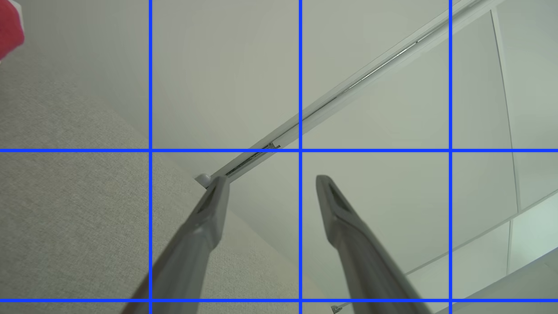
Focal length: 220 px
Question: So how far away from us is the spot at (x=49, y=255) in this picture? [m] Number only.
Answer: 0.159

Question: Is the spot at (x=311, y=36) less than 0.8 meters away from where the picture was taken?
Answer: Yes

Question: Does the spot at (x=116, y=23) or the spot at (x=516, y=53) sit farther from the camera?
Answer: spot at (x=516, y=53)

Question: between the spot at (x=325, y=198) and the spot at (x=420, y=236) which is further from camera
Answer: spot at (x=420, y=236)

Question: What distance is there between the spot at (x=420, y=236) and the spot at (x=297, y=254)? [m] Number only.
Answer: 0.613

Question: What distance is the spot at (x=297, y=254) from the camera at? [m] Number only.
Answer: 0.988

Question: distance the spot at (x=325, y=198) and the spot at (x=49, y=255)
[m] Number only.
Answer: 0.219

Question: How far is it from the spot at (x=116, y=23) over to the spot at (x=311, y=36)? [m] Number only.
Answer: 0.495

